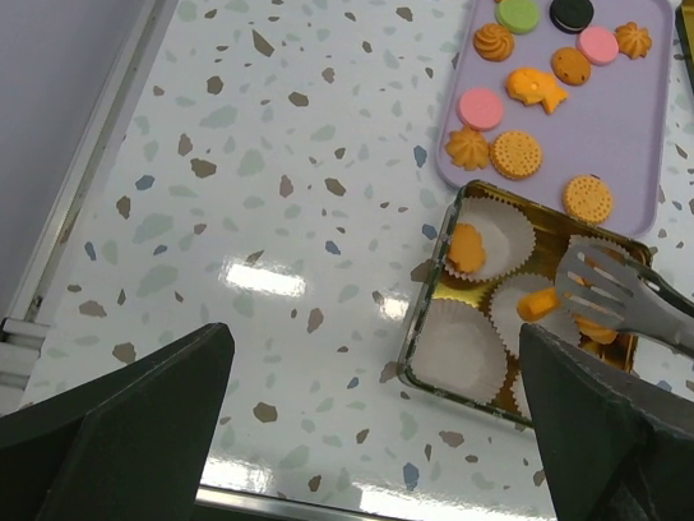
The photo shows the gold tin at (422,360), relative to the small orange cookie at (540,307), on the left.
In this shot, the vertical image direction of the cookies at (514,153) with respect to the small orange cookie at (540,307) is up.
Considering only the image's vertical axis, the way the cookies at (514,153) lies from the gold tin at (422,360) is up.
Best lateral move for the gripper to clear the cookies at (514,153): left.
